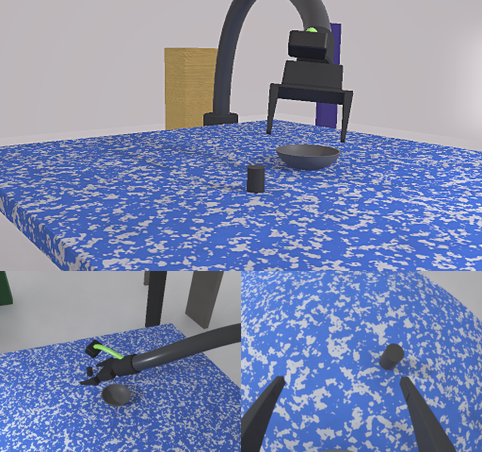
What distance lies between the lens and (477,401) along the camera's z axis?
181 millimetres

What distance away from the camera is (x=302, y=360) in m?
0.173

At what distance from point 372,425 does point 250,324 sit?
24.0 centimetres

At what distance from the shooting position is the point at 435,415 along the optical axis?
0.550 ft

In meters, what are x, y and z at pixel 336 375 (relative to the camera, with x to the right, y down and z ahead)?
(-0.030, 0.017, 0.173)

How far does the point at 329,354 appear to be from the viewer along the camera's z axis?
0.594ft

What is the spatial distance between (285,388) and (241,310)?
18.2 centimetres

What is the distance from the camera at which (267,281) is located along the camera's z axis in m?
0.220

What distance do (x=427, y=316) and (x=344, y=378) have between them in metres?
0.180

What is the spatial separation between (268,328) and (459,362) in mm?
309

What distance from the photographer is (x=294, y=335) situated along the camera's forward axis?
184 millimetres

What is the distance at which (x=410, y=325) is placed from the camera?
0.214 m

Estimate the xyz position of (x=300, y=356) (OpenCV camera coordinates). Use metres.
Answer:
(-0.079, -0.006, 0.175)

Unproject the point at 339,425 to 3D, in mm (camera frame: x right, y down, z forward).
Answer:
(-24, 73, 152)

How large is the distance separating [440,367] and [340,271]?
251 millimetres

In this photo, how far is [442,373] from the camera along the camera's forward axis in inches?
7.53

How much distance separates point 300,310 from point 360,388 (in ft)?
0.485

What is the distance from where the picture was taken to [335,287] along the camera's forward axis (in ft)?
0.741
